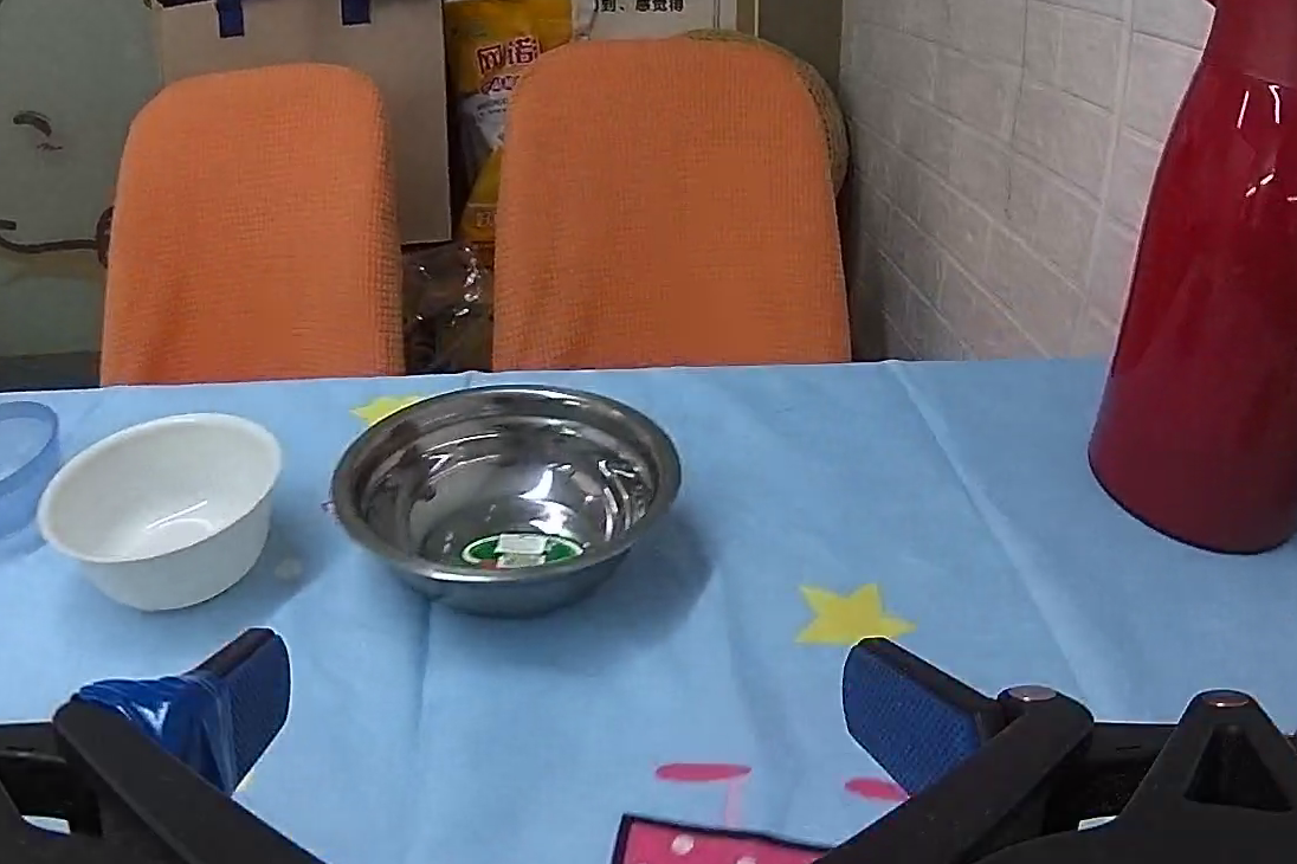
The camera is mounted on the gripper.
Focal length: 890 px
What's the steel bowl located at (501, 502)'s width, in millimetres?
137 millimetres, roughly.

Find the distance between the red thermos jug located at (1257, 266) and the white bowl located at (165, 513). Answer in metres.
About 0.53 metres, straight-line.

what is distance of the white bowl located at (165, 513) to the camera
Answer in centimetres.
The white bowl located at (165, 513) sits about 40 centimetres away.

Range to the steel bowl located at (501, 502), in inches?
Around 16 inches.

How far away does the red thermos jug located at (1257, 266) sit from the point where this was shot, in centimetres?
Its depth is about 31 centimetres.

